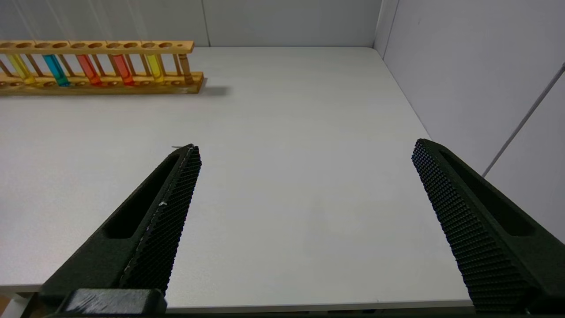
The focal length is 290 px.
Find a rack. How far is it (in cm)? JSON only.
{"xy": [110, 80], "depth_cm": 55.2}
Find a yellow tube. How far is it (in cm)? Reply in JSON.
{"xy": [154, 66], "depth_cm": 56.4}
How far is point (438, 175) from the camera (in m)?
0.106
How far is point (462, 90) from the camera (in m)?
0.423
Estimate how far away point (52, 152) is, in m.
0.379
